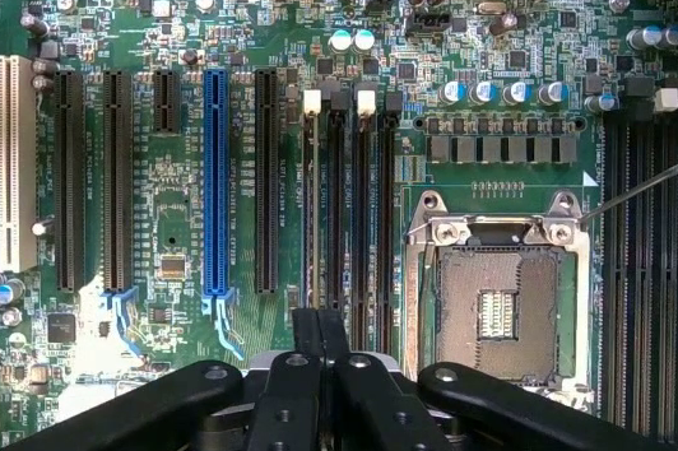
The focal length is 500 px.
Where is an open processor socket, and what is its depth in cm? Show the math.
Pixel: (502, 312)
Edge pixels: (405, 300), (588, 299)
Span in pixels = √((588 − 405)² + (300 − 299)²) = 183 px
Actual span ≈ 7.7 cm
Depth = focal length × actual span ÷ span in pixels = 500 × 7.7 ÷ 183 = 21.0 cm
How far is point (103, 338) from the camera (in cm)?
21.1
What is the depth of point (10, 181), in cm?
19.7
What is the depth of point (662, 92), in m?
0.188
